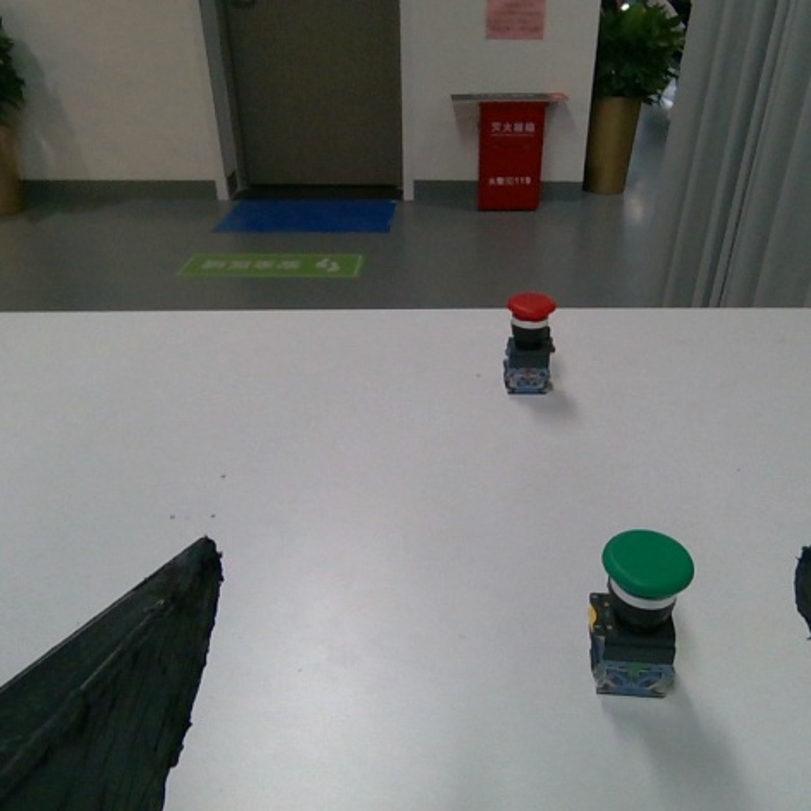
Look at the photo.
[request] In the picture, is moving to the green disc from the centre a move away from or towards the right edge?
(a) away from
(b) towards
[reply] b
[request] If pixels are streamed from the bottom row upward, does the green disc arrive before the red button near [530, 304]?
(a) no
(b) yes
[reply] b
[request] If depth is the z coordinate along the optical axis, pointing away from the lens, is the depth of the red button near [530, 304] higher than that of the green disc?
(a) no
(b) yes
[reply] b
[request] Annotating this image, I draw a line starting at the green disc and ending at the gripper. Does it head right or left?
(a) left
(b) right
[reply] a
[request] Reading the picture downward from its upper edge, which comes last, the green disc or the red button near [530, 304]?
(a) the green disc
(b) the red button
[reply] a
[request] Say someone nudges the red button near [530, 304] straight toward the middle of the picture. Would it slide left or right?
(a) left
(b) right
[reply] a
